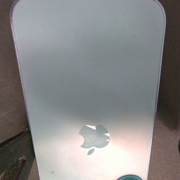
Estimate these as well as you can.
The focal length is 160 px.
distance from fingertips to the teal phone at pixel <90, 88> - 35 mm
